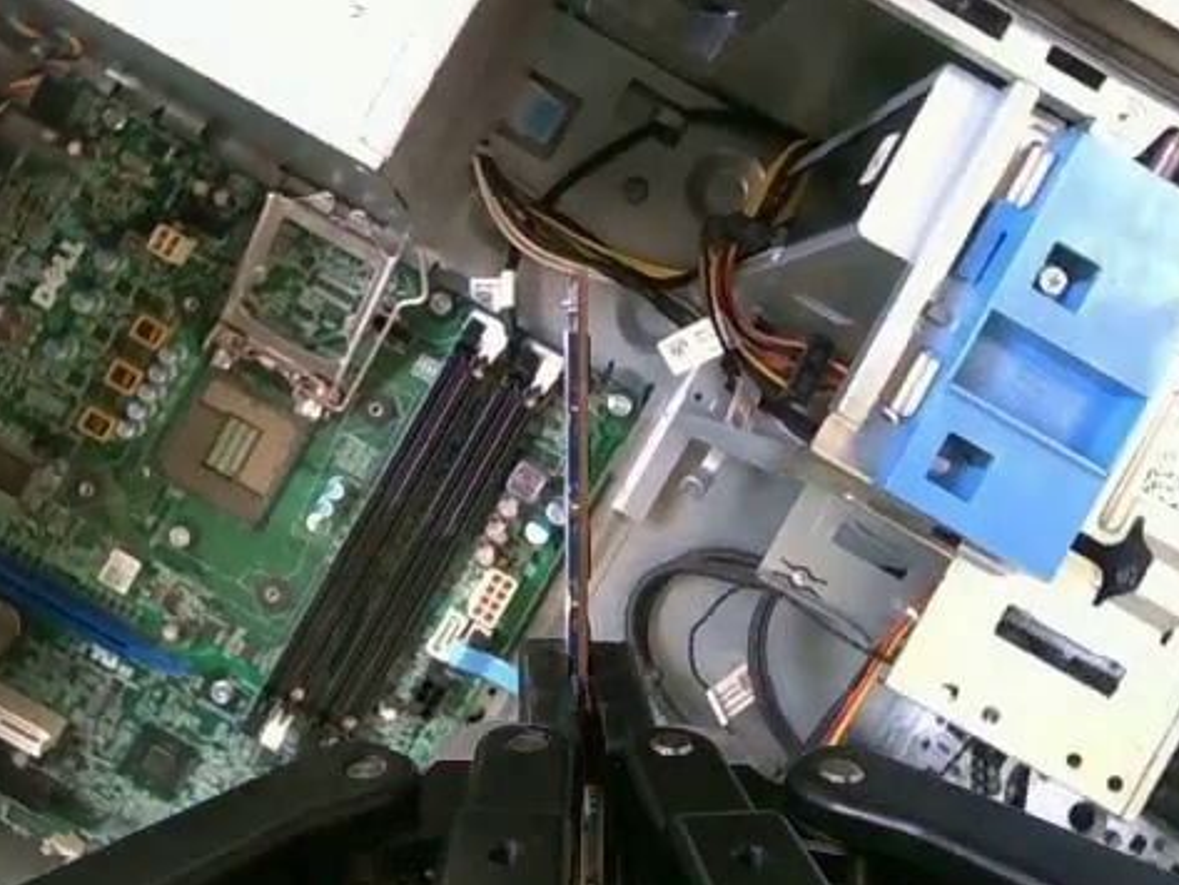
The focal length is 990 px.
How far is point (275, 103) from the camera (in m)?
0.203
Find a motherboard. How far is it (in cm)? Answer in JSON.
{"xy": [195, 507], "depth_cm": 34.8}
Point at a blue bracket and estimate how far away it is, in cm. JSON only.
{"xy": [1053, 342], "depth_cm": 19.5}
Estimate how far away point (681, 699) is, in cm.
36.2
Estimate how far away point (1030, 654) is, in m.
0.205
